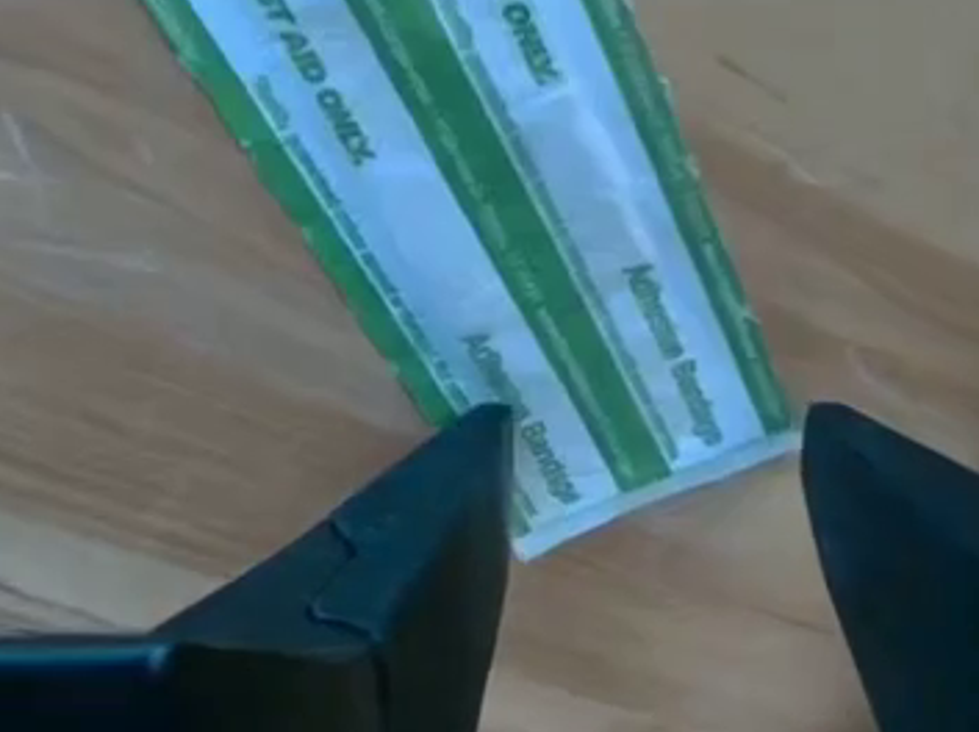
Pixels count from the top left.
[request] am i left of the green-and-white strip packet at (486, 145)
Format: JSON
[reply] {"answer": false}
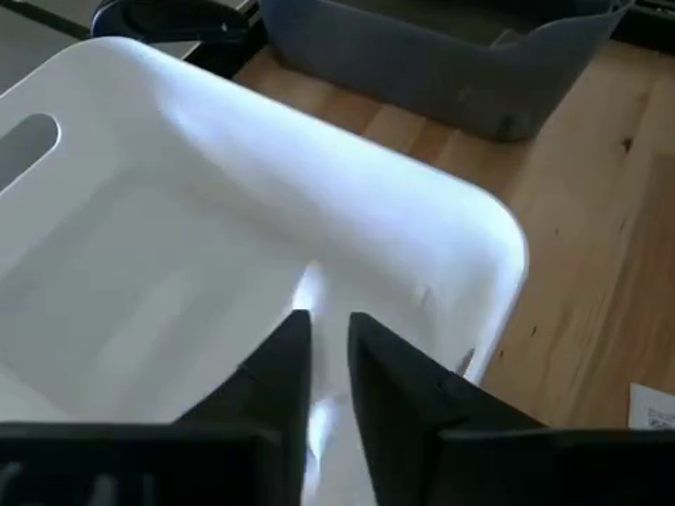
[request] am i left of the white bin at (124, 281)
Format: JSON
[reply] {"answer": false}
